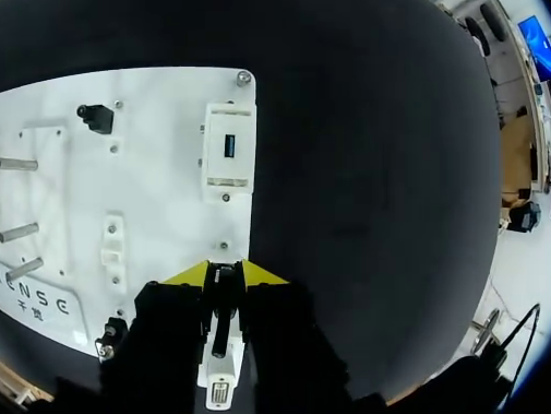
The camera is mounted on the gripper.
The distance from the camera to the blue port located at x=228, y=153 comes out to 12.1 cm.
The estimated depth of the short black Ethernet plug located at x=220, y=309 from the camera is 8.9 cm.
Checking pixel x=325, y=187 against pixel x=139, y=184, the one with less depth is pixel x=139, y=184.
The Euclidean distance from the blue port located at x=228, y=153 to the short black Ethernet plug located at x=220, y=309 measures 7.9 cm.
